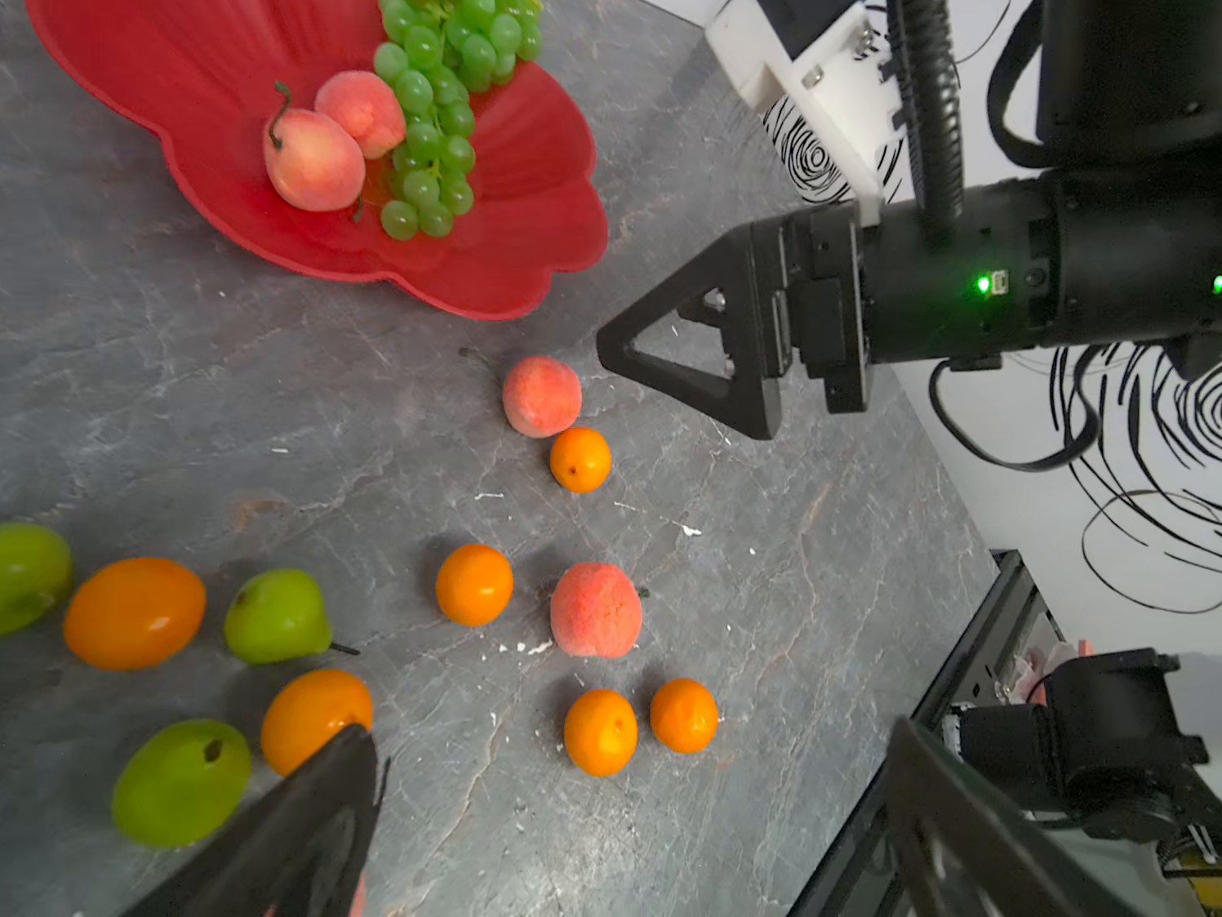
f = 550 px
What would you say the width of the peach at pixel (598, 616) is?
4 cm.
